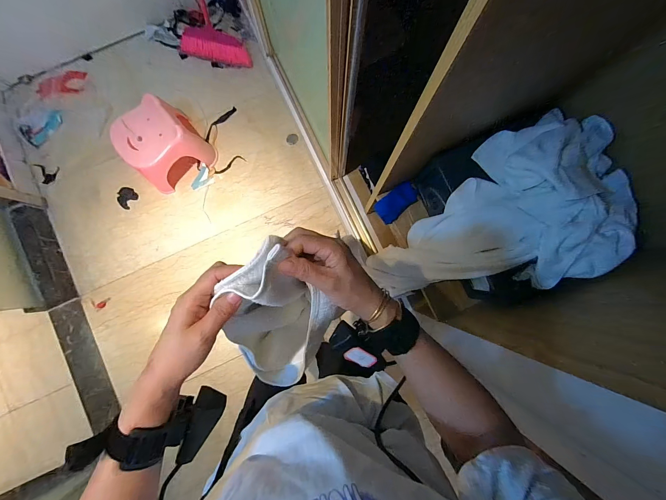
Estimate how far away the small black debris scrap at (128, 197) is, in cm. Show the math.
Opposite edges: (134, 189), (119, 205)
True size ~ 10.4 cm
Apparent size = sqrt((134 - 119)**2 + (205 - 189)**2) = 22 px
Focal length ~ 280 px
Depth = focal length * true size / apparent size = 280 * 10.4 / 22 = 132.4 cm
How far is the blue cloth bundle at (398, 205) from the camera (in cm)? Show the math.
Opposite edges: (379, 216), (415, 188)
True size ~ 15.7 cm
Apparent size = sqrt((415 - 379)**2 + (216 - 188)**2) = 46 px
Depth = focal length * true size / apparent size = 280 * 15.7 / 46 = 95.6 cm
